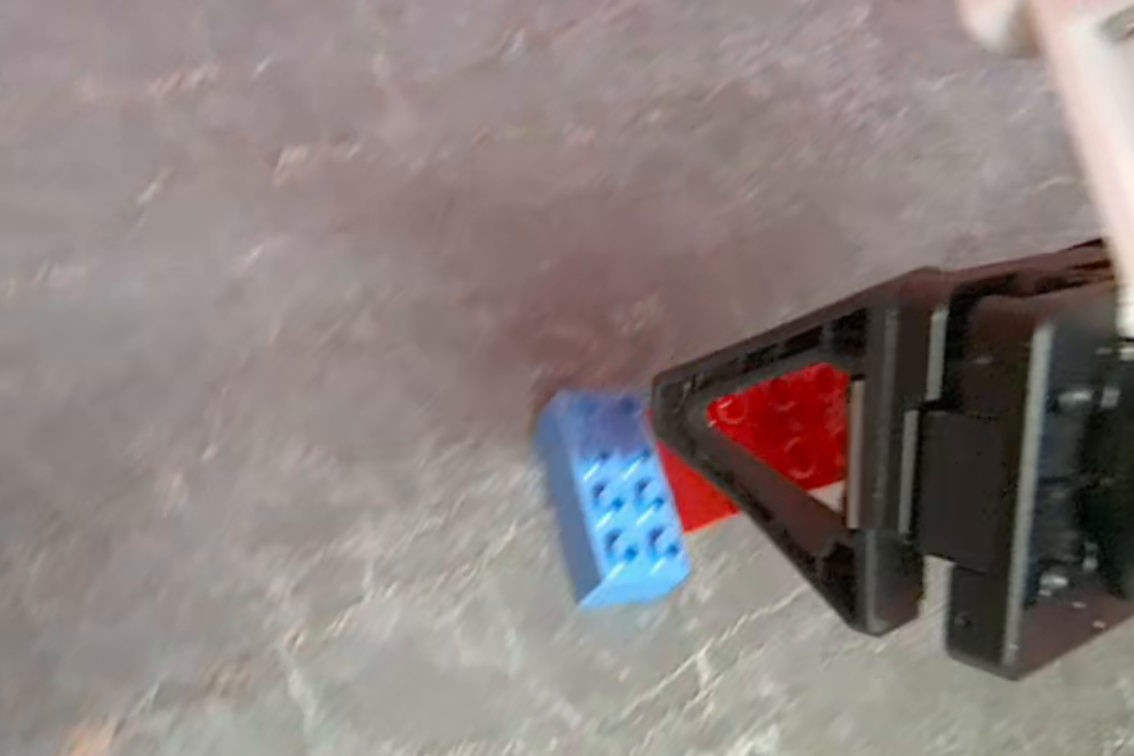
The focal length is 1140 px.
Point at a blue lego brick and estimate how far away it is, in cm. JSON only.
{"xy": [609, 493], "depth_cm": 36.1}
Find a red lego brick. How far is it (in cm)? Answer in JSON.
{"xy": [798, 437], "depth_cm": 27.9}
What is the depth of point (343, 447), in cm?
35.9
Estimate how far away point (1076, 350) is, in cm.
19.5
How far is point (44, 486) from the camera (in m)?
0.319
